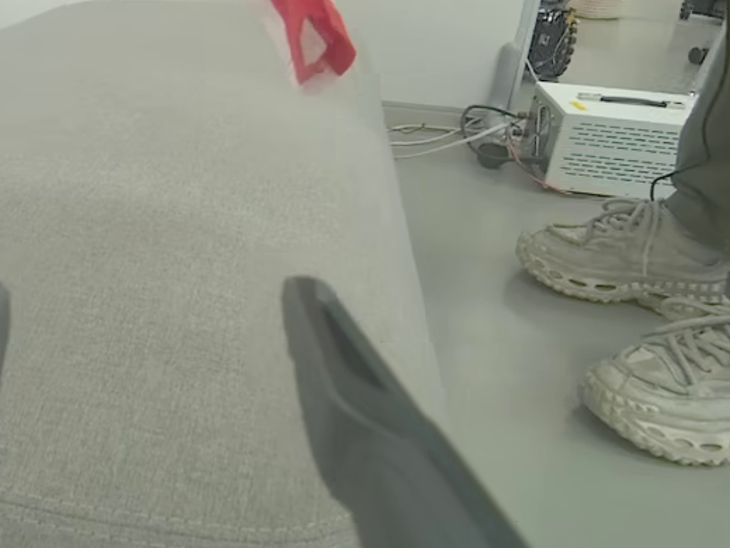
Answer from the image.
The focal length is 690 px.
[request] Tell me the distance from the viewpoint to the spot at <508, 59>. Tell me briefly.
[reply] 61.7 inches or so.
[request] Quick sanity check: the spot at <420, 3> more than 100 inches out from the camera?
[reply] No
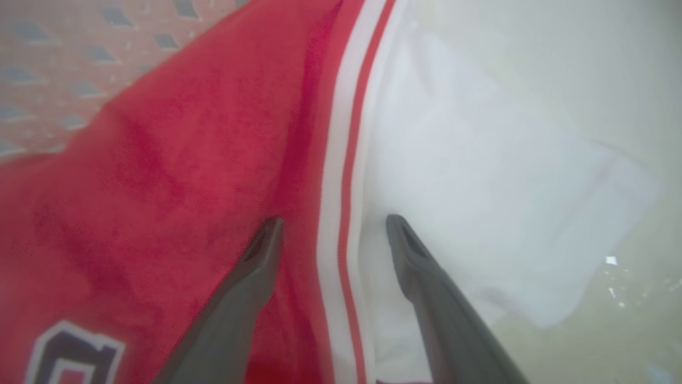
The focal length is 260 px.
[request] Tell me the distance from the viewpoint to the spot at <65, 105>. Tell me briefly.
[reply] 3.7 inches or so.
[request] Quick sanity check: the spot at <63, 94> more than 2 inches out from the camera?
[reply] Yes
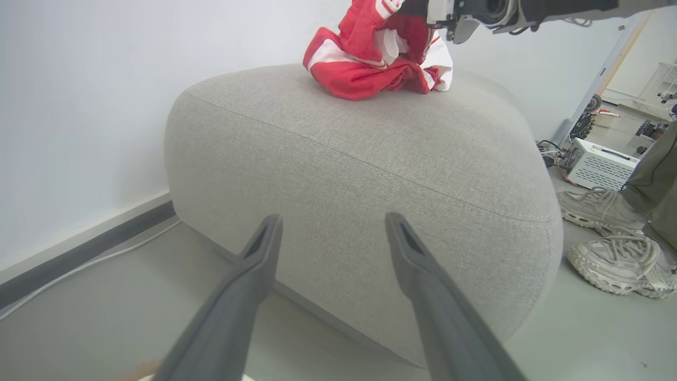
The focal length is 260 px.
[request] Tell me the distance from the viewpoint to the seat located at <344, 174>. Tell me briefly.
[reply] 10.9 inches or so.
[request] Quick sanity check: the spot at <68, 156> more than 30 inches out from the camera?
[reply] No
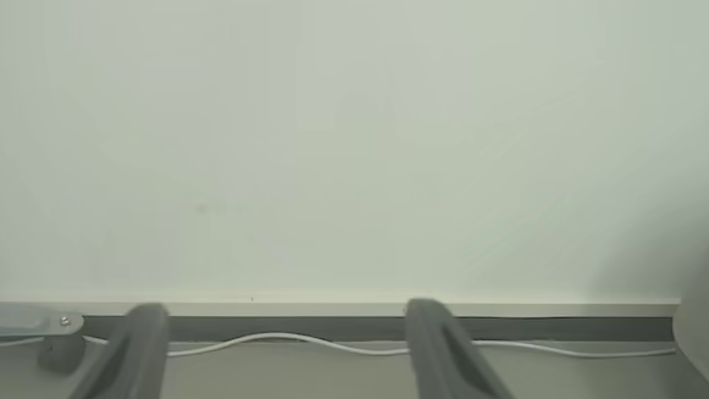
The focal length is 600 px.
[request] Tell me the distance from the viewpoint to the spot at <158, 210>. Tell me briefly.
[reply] 29.4 inches or so.
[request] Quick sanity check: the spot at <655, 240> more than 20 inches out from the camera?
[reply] Yes
